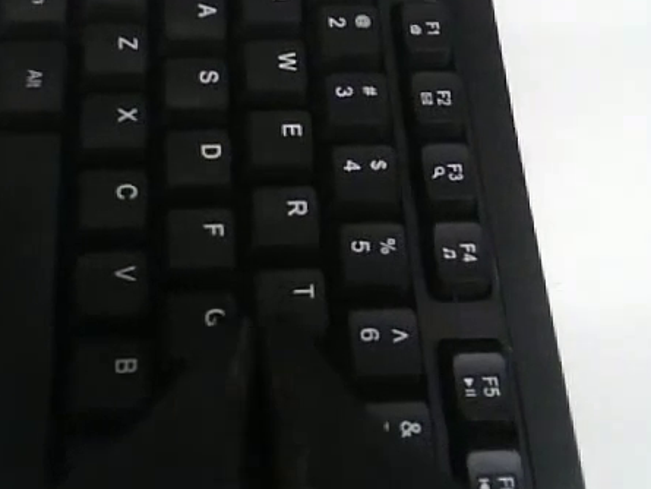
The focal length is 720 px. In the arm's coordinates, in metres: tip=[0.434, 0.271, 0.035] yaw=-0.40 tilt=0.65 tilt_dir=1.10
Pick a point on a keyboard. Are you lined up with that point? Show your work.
Keyboard: at (211, 104)
Where the gripper would land, going straight down: (244, 408)
Gap right in the picture ≈ -0.008 m
Gap up in the picture ≈ 0.068 m
Picture right, in the arm's axes = (cos(yaw), sin(yaw)) = (cos(-0.40), sin(-0.40)) = (0.921, -0.389)
Picture up, in the arm's axes = (-sin(yaw), cos(yaw)) = (0.389, 0.921)
Move = gap right × picture right + gap up × picture up = -0.008 × (0.921, -0.389) + 0.068 × (0.389, 0.921) = (0.019, 0.066) m
Goal = tip + move = (0.434, 0.271) + (0.019, 0.066) = (0.453, 0.337) m
Distance to move = √(0.019² + 0.066²) = 0.069 m
Lined up (within 0.02 m)? 0.069 ≥ 0.02, so no
